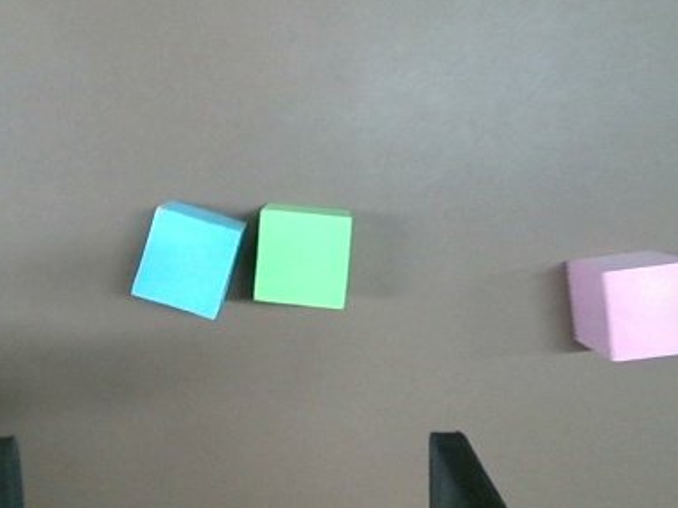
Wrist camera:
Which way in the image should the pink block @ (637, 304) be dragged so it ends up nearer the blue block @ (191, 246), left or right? left
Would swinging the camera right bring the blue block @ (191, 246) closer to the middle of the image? no
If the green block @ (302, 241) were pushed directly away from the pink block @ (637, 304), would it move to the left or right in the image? left
